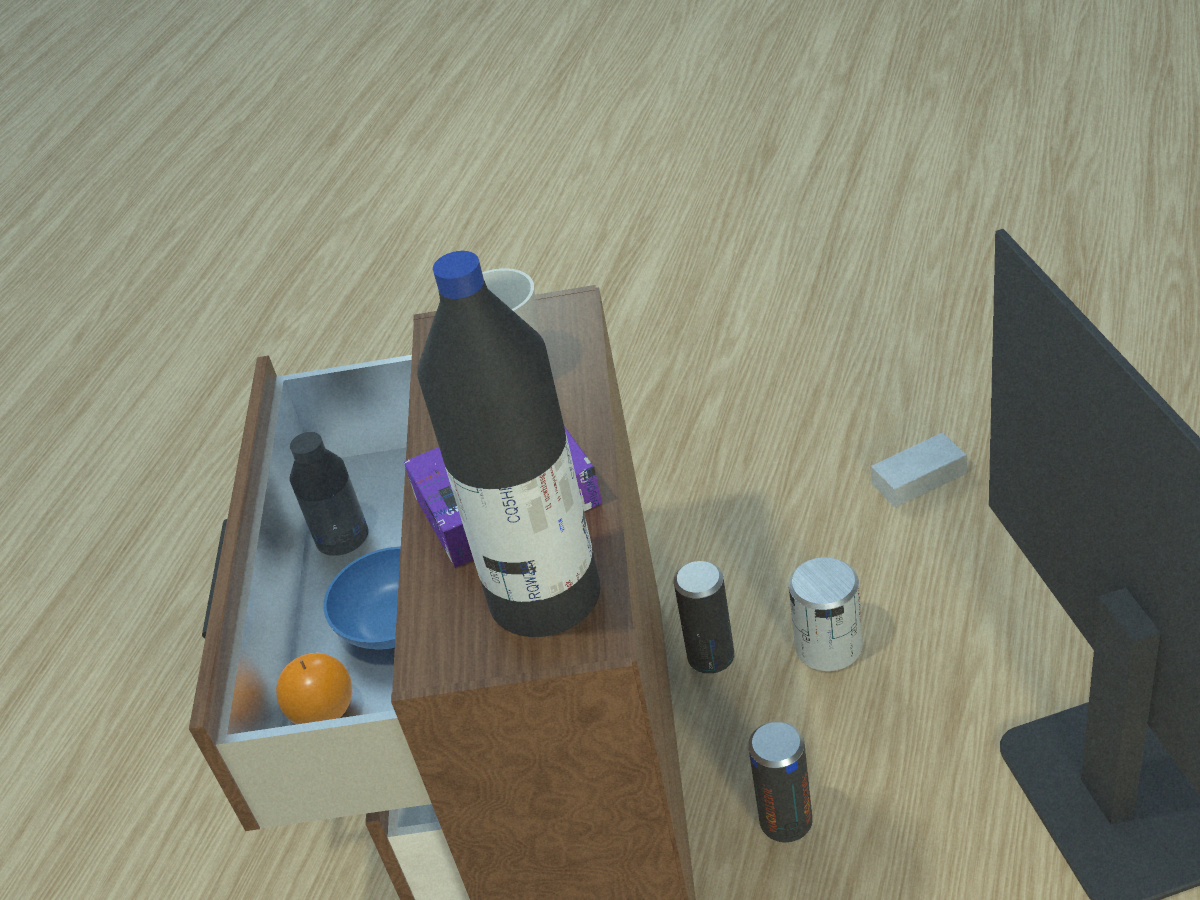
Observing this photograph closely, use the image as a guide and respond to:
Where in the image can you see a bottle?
(326, 496)

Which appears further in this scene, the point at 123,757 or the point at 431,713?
the point at 123,757

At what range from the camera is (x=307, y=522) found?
4.638ft

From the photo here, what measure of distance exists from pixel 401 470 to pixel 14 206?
1529mm

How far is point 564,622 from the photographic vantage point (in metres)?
1.112

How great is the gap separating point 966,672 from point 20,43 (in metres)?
2.571

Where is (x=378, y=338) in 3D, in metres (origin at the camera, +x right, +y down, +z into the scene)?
(-0.329, -0.166, 2.214)

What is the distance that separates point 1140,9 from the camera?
2.579 meters

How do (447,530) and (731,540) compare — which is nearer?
(447,530)

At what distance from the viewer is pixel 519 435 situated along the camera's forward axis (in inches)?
38.91

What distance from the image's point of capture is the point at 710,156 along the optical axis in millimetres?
2444

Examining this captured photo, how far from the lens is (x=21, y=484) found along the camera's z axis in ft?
6.855

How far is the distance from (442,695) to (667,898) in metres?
0.336

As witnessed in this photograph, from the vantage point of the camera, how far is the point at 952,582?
66.59 inches

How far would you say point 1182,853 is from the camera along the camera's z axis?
1391 millimetres

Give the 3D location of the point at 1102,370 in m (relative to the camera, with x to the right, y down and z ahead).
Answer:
(0.409, -0.065, 1.211)

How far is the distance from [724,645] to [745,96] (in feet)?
4.139
